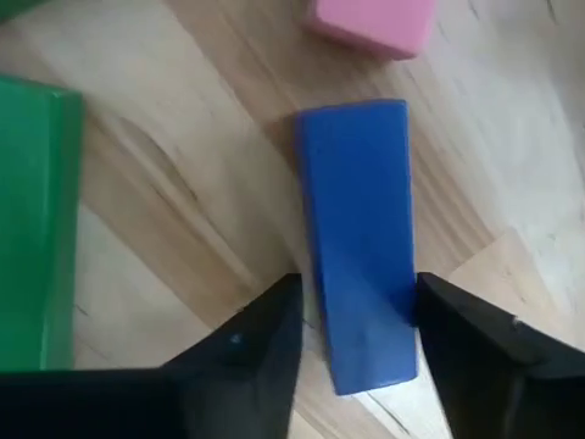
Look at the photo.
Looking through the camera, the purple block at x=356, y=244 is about 9cm away.
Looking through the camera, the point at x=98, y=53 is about 9cm away.
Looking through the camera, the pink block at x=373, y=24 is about 9cm away.
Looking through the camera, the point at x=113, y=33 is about 9cm away.
